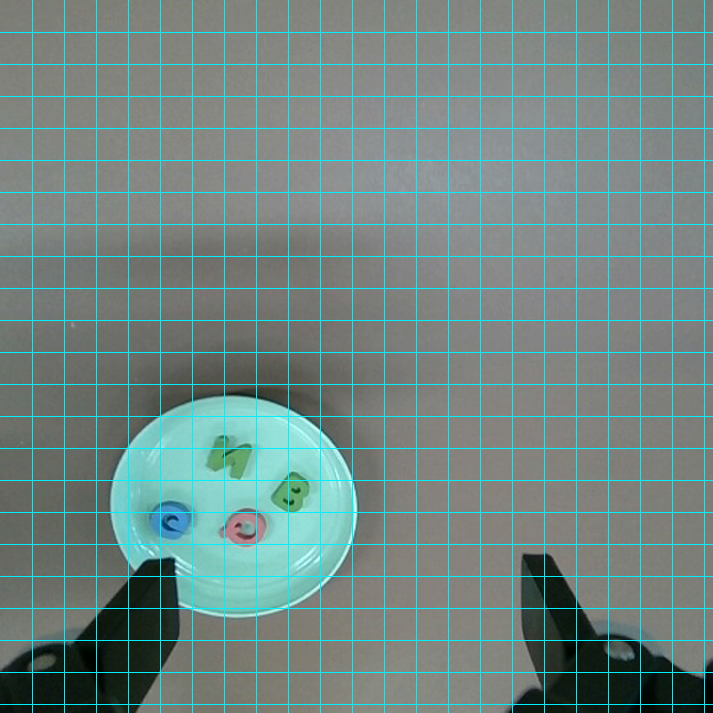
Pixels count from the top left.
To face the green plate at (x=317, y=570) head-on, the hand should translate 47 millimetres to the left and 165 millimetres down.
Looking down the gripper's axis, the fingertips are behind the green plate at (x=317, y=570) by 321 millimetres.
